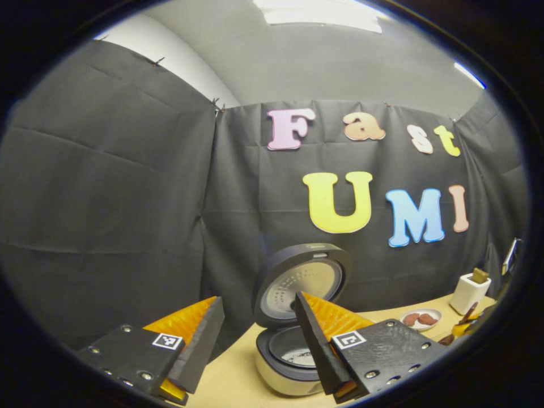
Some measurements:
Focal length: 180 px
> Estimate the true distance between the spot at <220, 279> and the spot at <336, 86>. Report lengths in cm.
321.8
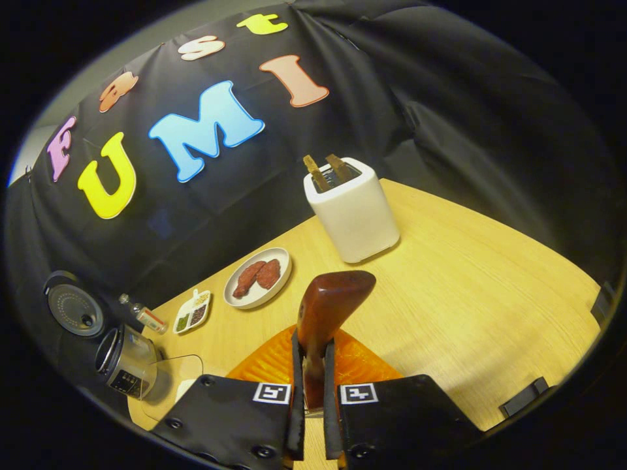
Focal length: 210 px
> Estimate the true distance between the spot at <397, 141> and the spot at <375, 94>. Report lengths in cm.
25.9
